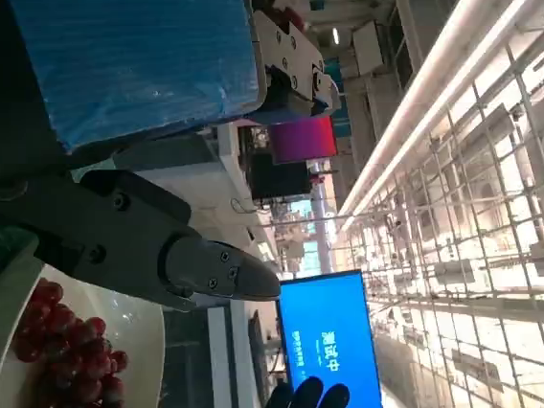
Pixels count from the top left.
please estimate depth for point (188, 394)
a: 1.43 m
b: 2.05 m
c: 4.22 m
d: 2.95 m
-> a
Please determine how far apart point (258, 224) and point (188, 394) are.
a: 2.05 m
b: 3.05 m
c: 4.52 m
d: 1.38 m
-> a
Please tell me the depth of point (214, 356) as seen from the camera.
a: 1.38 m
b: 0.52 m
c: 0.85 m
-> a
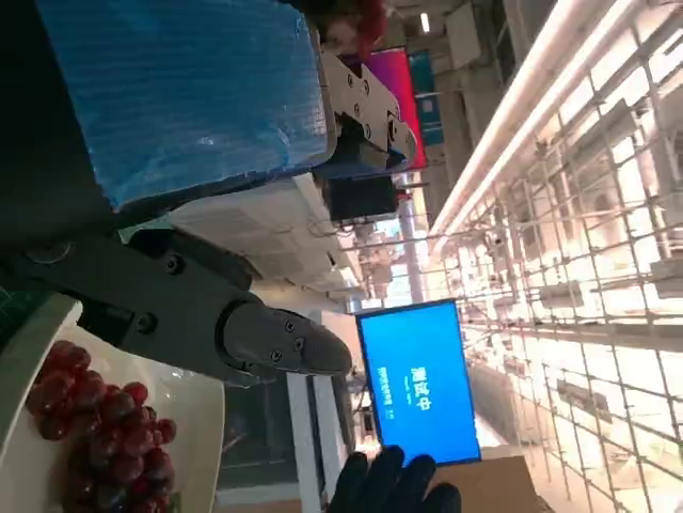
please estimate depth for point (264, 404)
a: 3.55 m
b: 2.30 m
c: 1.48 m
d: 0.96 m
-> c
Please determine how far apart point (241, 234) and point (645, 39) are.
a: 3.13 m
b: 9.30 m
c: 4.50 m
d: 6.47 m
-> a
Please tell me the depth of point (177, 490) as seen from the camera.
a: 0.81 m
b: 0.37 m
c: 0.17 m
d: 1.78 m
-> b
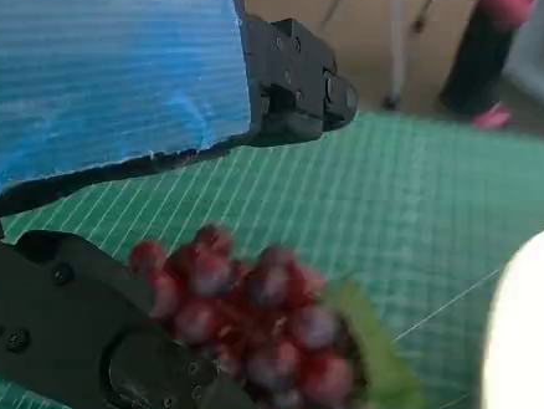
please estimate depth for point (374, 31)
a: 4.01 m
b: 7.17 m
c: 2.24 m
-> c
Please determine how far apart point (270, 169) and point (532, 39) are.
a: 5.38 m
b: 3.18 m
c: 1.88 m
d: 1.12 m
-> c
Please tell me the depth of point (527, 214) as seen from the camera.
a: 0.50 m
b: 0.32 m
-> b
